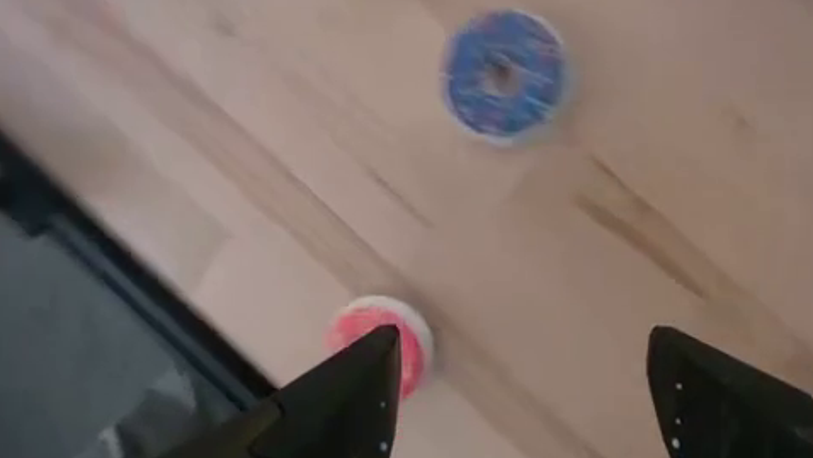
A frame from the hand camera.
Prompt: How big is the gap between the gripper tips and the small blue donut seen at (x=505, y=74)?
Options: 19.0 centimetres | 12.3 centimetres
Response: 12.3 centimetres

